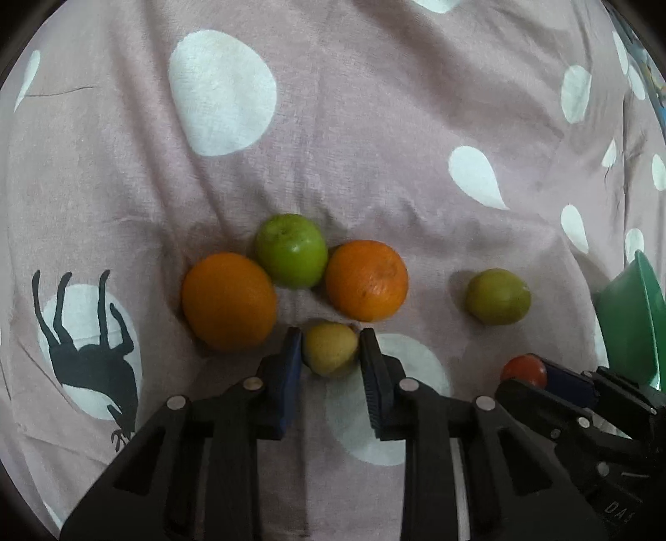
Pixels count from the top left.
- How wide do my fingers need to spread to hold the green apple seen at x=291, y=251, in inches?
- Around 1.3 in across.
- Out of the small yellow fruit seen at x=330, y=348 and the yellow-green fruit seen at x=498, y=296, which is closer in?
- The small yellow fruit is in front.
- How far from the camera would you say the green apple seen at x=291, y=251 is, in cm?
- About 11.0 cm.
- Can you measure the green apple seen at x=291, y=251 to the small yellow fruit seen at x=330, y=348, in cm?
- Roughly 4.5 cm.
